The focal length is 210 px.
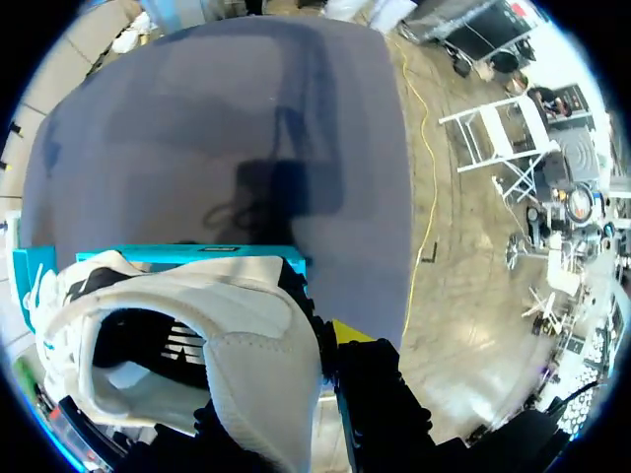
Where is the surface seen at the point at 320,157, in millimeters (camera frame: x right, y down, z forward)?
(13, -152, 355)

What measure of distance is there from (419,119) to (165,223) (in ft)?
5.404

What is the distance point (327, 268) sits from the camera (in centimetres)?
36.7

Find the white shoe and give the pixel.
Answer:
[188, 336]

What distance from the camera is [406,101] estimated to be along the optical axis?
47.02 inches

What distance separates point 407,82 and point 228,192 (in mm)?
1733

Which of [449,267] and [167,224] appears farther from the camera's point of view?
[449,267]

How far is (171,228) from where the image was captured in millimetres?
317

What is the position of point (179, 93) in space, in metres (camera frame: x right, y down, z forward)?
(-0.291, -0.323, 0.295)

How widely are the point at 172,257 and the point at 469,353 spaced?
2480mm

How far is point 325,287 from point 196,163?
1.082 feet

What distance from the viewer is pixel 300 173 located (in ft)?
1.151

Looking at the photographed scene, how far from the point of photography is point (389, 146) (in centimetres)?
37.6

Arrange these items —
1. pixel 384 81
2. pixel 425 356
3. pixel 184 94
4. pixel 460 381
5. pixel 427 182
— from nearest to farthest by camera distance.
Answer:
pixel 184 94 → pixel 384 81 → pixel 427 182 → pixel 425 356 → pixel 460 381

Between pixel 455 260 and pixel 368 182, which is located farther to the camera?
pixel 455 260

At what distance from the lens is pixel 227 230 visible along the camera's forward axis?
13.22 inches

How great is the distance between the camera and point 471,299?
140.2 centimetres

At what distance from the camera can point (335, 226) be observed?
1.199ft
